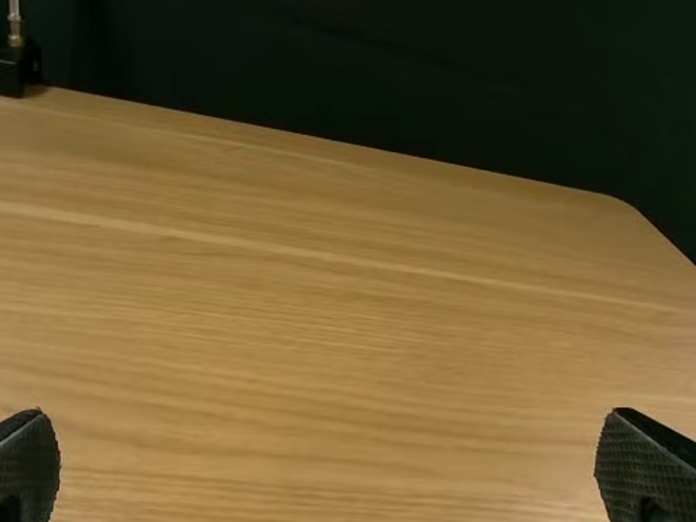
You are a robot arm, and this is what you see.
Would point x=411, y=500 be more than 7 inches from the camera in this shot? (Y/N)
Y
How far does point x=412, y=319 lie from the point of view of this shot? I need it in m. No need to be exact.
0.39 meters
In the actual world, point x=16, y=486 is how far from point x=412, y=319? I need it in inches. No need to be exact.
13 inches
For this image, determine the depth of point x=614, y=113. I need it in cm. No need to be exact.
70 centimeters
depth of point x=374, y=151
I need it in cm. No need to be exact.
62 centimeters
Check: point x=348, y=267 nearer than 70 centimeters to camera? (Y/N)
Y
